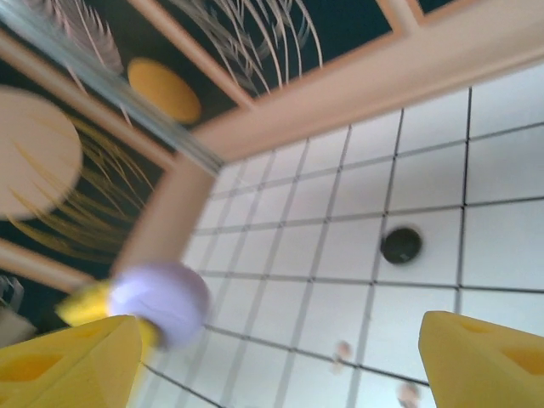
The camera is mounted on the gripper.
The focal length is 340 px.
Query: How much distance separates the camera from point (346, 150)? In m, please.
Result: 0.591 m, roughly.
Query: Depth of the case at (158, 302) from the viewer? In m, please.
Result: I'd say 0.158 m.
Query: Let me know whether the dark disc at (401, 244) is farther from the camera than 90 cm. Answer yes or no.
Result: no
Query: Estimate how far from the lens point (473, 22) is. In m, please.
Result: 0.435 m, roughly.
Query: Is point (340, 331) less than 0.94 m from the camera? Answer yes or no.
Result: yes
